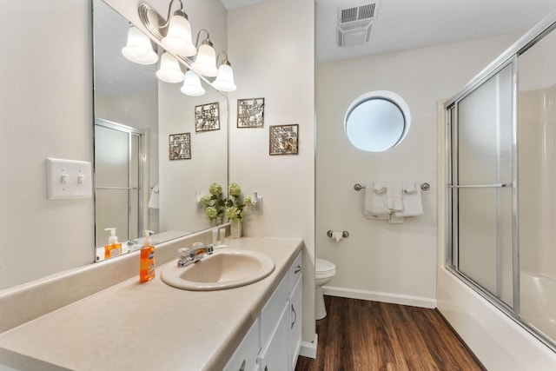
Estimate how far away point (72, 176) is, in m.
0.70
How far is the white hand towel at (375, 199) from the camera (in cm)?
213.1
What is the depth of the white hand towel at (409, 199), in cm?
205.1
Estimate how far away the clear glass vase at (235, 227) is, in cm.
155.4
